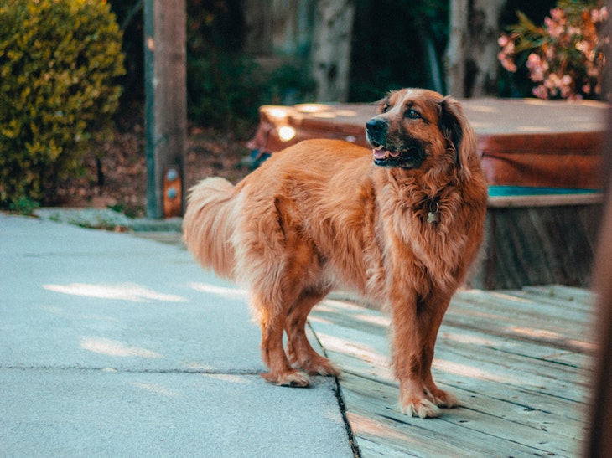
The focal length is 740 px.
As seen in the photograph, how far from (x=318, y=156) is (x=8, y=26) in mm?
3992

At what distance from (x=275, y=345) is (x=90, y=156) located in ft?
21.3

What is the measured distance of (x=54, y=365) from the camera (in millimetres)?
3256

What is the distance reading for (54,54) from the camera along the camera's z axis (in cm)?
648

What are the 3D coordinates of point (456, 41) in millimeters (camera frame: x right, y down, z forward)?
(1768, -2206, 8711)

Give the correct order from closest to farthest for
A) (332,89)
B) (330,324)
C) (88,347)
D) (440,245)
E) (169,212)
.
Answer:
(440,245) → (88,347) → (330,324) → (169,212) → (332,89)

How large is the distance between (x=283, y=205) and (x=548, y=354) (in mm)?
1581

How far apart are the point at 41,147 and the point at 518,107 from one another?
170 inches

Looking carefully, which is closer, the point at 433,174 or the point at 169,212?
the point at 433,174

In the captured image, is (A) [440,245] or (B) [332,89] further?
(B) [332,89]

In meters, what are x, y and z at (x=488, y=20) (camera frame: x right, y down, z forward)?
(2.28, -2.61, 9.28)

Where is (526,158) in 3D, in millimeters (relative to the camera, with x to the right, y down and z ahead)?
(1478, -471, 4961)

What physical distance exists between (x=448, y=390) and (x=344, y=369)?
511mm

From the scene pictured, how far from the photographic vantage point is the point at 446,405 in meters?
3.07

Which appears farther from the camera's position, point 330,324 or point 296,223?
point 330,324

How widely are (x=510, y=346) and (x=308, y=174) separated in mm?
1446

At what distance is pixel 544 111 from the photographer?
6.42m

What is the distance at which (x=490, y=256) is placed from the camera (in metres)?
4.93

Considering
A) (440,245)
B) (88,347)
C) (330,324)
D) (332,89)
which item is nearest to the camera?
(440,245)

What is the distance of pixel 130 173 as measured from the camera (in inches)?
343

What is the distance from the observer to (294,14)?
11664 mm

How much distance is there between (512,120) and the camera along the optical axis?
5.88 m

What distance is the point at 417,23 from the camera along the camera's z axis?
11.3 metres
